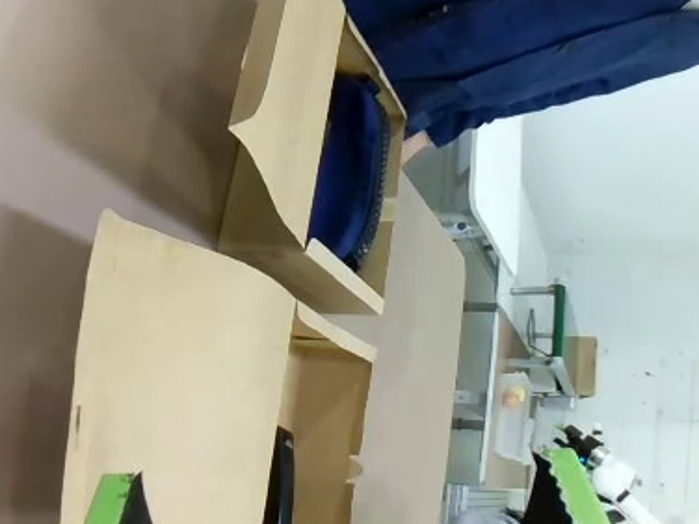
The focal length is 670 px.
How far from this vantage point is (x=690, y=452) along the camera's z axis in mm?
3143

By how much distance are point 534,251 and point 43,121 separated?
7.977 feet

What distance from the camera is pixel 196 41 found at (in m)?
0.53

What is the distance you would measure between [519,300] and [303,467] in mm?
1878

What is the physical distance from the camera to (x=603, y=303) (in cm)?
361.6

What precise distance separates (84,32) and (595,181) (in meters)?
3.14

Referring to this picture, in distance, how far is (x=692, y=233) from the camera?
11.106 feet

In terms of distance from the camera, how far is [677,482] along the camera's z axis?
311.3 cm

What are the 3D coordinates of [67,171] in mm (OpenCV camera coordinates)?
(-181, -60, 408)

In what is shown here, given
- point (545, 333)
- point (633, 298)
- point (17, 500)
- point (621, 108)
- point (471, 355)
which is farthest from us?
point (633, 298)

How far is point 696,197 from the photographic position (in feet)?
10.23

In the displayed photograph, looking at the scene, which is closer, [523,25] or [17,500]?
[17,500]

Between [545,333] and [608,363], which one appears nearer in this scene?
[545,333]

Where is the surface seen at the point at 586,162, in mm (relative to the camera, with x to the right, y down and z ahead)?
(1138, -485, 3089)

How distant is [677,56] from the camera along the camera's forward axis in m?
0.81

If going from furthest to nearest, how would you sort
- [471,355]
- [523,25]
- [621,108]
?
[621,108]
[471,355]
[523,25]

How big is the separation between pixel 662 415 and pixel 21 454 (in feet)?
11.56

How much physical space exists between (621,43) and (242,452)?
685 mm

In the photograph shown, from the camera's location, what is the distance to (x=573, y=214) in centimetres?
352.3

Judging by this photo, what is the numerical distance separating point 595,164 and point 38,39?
3.07 m

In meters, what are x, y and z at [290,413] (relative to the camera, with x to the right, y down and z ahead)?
(-0.058, 0.152, 0.662)

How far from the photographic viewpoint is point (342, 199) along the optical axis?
64.3cm

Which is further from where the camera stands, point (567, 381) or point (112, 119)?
point (567, 381)
